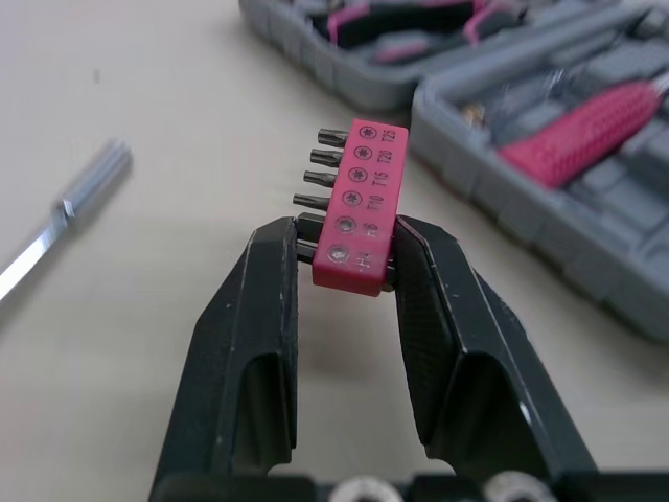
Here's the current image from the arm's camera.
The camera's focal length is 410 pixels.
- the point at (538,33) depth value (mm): 166
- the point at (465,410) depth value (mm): 63
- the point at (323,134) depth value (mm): 112
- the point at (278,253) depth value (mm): 74
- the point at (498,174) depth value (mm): 121
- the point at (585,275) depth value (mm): 113
